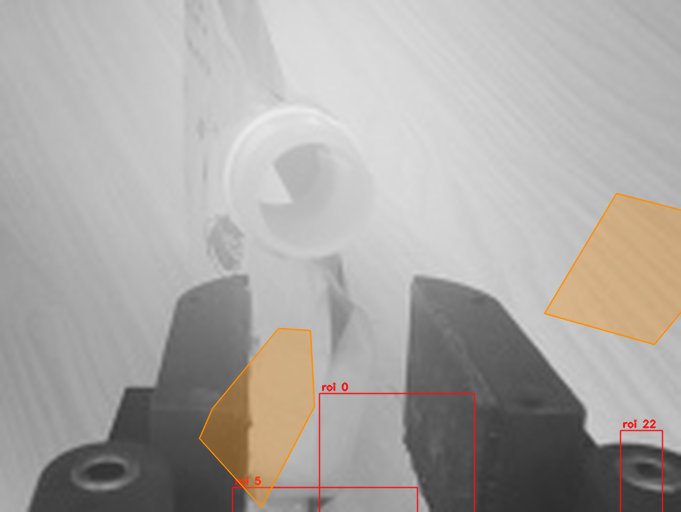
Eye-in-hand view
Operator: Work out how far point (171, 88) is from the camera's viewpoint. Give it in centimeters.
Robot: Roughly 39.4 centimeters
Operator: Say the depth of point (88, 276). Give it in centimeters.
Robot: Roughly 32.9 centimeters
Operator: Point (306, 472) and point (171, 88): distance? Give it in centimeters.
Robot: Roughly 24.0 centimeters
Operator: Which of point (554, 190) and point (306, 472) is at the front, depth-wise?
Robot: Point (306, 472)
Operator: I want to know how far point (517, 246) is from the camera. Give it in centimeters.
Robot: Roughly 34.6 centimeters
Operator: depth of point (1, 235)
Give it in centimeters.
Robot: Roughly 34.0 centimeters
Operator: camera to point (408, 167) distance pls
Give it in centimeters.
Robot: Roughly 36.9 centimeters
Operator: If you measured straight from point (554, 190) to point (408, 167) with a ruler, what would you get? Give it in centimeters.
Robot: Roughly 6.3 centimeters
